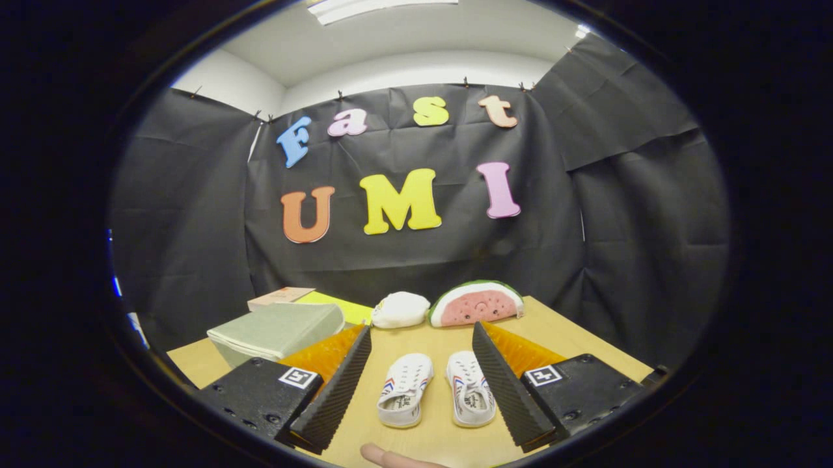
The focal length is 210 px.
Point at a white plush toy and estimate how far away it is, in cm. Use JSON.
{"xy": [397, 312], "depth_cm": 58.0}
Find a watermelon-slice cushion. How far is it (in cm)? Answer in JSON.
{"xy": [484, 299], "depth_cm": 55.6}
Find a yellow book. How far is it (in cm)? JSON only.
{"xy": [356, 312], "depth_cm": 61.7}
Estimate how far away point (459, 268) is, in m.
0.871
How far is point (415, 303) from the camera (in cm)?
60.7
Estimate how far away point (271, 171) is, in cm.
91.5
